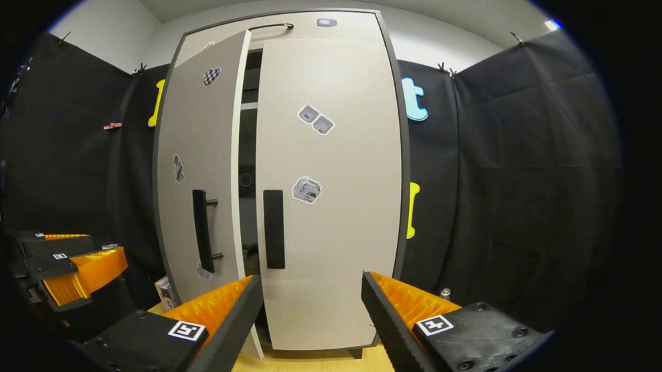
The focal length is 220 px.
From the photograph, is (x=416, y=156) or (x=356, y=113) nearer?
(x=356, y=113)

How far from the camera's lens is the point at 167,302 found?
17.49 inches

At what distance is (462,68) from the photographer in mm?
1087

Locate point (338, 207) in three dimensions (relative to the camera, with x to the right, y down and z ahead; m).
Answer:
(0.013, 0.043, 0.369)

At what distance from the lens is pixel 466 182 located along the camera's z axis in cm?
98.7

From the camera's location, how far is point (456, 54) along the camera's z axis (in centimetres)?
109.5

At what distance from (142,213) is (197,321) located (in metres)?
1.135

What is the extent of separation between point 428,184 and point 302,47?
0.926 meters

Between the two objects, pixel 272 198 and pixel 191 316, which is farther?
pixel 272 198

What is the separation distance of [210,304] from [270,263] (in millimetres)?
280

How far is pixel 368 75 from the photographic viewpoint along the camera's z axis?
14.44 inches

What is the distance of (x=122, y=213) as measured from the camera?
716 millimetres

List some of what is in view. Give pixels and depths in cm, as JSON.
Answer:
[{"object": "small box", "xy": [164, 292], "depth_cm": 44.1}, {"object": "black bar handle", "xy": [274, 229], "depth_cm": 35.0}]

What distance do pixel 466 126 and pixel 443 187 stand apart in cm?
41.2

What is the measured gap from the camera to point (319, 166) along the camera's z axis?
0.364 metres

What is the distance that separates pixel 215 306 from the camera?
0.286 ft

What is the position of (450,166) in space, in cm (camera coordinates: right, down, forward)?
(65.0, -11.2, 103.5)
